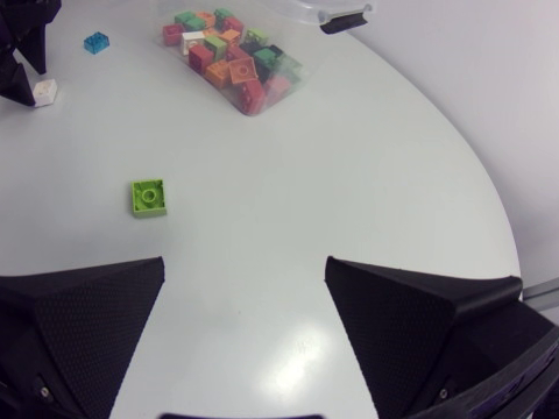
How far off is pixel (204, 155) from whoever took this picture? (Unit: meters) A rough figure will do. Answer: 0.29 meters
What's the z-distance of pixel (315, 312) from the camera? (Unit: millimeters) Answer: 262 millimeters
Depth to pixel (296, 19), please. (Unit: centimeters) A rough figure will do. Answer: 17 centimeters
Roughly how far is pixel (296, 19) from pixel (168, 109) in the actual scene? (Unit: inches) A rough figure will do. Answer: 8 inches
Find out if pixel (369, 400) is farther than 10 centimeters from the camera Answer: Yes
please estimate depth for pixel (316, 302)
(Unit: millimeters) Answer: 267 millimeters
